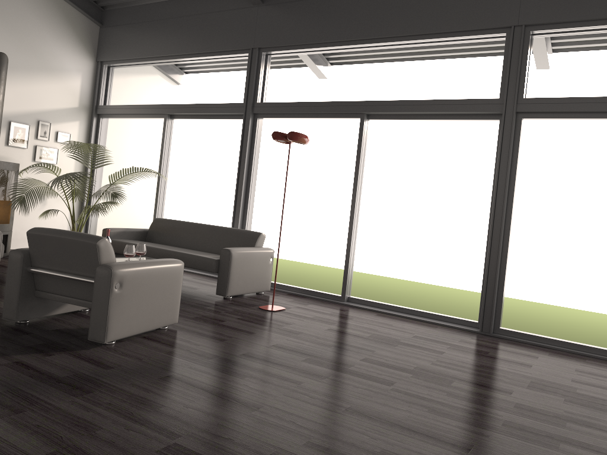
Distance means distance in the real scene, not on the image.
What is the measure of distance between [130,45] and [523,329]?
6799 mm

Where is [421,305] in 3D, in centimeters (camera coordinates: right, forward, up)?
(148, 657, -123)

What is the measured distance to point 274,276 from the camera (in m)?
7.73

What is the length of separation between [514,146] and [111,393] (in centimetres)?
428

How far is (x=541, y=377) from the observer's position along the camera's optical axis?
3845 millimetres

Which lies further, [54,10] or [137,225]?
[137,225]

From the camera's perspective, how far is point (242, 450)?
2.22 meters

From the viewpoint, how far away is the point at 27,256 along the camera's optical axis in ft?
12.2

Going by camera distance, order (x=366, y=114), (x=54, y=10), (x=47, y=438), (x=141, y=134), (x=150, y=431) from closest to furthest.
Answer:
1. (x=47, y=438)
2. (x=150, y=431)
3. (x=366, y=114)
4. (x=54, y=10)
5. (x=141, y=134)

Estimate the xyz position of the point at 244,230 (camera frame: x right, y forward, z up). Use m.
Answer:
(-0.71, 6.35, -0.29)

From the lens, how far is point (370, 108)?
19.7 ft

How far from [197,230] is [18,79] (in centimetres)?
358

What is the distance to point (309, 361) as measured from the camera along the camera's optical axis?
363 cm

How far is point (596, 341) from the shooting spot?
5446 mm

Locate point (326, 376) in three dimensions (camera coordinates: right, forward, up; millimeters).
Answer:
(149, 3334, -1075)

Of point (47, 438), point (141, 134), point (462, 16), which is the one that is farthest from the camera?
point (141, 134)

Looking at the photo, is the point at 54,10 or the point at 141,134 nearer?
the point at 54,10

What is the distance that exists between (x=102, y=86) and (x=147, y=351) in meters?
6.26

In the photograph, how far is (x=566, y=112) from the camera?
16.3 feet

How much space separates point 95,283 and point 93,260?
0.54 ft

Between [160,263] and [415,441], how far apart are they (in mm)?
2223

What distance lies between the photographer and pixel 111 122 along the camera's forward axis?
8914 millimetres

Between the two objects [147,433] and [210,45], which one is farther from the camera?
[210,45]
